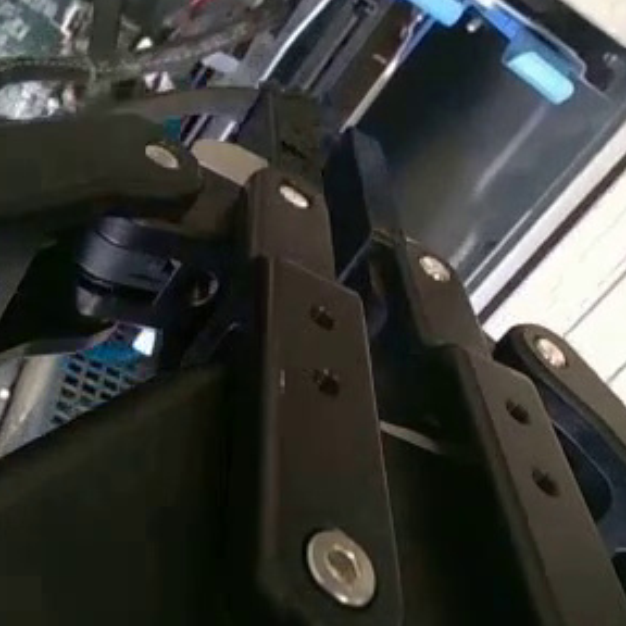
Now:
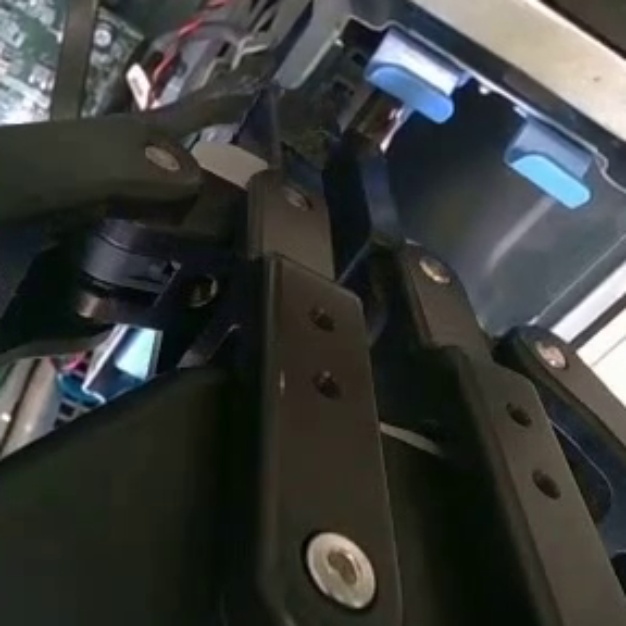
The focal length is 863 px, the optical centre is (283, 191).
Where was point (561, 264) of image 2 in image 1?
[546, 170]
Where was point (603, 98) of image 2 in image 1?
out of view
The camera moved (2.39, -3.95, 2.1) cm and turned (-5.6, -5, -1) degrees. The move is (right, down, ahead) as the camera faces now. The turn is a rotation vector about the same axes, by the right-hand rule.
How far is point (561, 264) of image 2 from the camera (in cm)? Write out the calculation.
Match in image 1: (546, 170)
Lens distortion: small
With the camera's turn undone = (546, 170) rotated by (5.6, 5, 1) degrees = (634, 89)
Parallax in y = 89 - 264 = -175 px
Pixels from centre = 89 - 191 = -102 px
Depth = (focal length * move down - pixels from centre * move ahead) / parallax = (863 * (-3.95) - (-102) * 2.1) / (-175) = (-3408.85 - (-214.2)) / (-175) = -3194.65 / (-175) = 18.3 cm
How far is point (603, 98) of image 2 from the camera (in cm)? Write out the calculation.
Match in image 1: out of view, so can't triangulate
Estimated depth: about 13.9 cm
